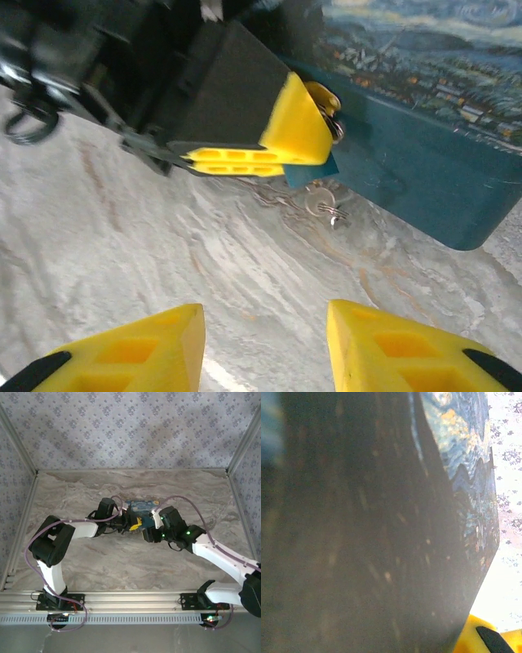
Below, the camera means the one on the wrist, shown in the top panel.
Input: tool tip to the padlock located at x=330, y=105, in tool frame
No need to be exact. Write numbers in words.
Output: right: three centimetres, up: five centimetres, forward: eight centimetres
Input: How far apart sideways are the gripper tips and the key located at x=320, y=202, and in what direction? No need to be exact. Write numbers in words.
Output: right: four centimetres
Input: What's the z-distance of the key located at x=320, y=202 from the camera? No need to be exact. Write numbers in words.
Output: twenty-four centimetres
